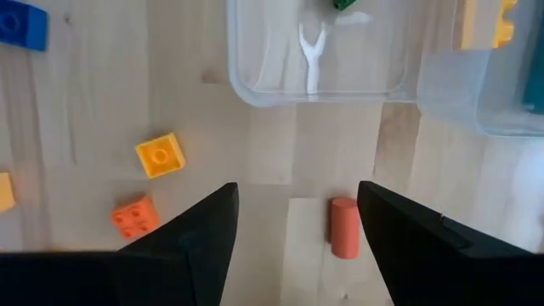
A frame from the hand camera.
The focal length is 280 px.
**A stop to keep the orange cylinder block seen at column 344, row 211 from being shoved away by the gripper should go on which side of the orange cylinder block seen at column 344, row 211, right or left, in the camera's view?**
Right.

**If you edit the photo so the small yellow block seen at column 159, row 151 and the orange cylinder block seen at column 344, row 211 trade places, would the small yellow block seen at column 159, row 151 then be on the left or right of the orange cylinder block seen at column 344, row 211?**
Right.

